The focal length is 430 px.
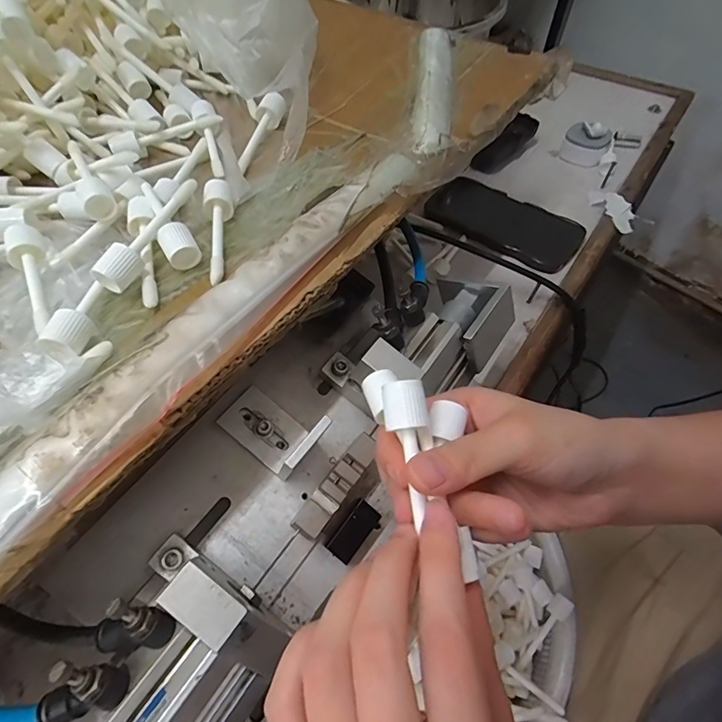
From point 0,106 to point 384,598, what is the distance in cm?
39.0

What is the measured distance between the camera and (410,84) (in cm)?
35.5

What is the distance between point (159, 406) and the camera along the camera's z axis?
0.614 feet

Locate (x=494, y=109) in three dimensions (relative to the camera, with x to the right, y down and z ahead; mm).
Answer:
(103, -192, 328)

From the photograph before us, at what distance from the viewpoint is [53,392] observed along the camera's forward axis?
183mm

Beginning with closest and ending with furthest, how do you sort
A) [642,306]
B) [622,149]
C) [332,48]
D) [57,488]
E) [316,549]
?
1. [57,488]
2. [316,549]
3. [332,48]
4. [622,149]
5. [642,306]

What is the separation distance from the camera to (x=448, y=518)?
16.1 centimetres

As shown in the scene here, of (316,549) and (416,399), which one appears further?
(316,549)

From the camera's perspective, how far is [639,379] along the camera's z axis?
1368mm

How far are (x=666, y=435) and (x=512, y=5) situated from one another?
1.53 m

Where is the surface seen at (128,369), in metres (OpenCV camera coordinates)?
(-0.107, 0.004, 0.196)

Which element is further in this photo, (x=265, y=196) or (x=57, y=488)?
(x=265, y=196)

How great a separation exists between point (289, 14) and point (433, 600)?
376 mm

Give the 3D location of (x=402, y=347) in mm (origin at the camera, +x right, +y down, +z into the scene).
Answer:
(27, -9, 279)

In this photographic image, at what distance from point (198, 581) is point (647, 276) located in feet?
5.14

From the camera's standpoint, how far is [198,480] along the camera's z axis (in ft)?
0.90

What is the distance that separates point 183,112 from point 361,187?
179 millimetres

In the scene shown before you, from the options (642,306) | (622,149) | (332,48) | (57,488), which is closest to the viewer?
(57,488)

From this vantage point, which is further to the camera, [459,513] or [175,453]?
[175,453]

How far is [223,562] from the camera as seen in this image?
261 millimetres

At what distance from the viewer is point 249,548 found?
0.873ft

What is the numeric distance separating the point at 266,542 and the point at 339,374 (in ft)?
0.39

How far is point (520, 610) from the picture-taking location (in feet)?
1.44
